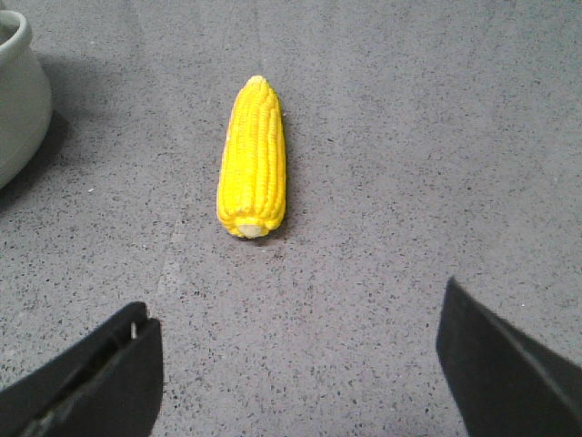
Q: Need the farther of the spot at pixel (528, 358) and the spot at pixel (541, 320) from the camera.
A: The spot at pixel (541, 320)
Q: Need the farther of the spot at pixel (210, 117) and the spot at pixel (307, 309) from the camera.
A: The spot at pixel (210, 117)
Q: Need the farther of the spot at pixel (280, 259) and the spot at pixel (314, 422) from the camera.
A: The spot at pixel (280, 259)
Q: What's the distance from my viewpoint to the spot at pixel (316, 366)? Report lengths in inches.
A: Around 11.1 inches
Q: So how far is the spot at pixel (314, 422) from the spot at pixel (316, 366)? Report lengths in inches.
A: Around 1.3 inches
